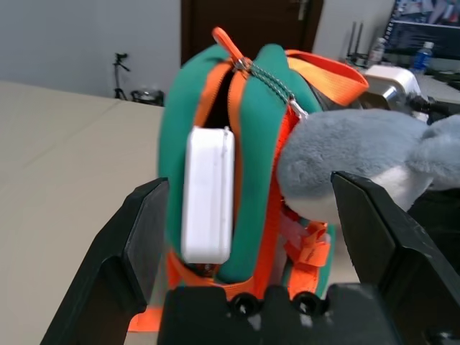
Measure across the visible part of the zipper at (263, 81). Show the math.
Actual size ≈ 8.5 cm
Edges: (213, 37), (305, 118)
Apparent size = √((305 − 213)² + (118 − 37)²) = 123 px
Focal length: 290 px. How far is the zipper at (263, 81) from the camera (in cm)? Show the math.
Distance = focal length × actual size ÷ apparent size = 290 × 8.5 ÷ 123 = 20.0 cm
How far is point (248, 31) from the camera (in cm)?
208.1
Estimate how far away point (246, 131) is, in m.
0.18
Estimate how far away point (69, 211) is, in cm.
39.7
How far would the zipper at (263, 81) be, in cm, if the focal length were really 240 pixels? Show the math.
Distance = focal length × actual size ÷ apparent size = 240 × 8.5 ÷ 123 = 16.6 cm
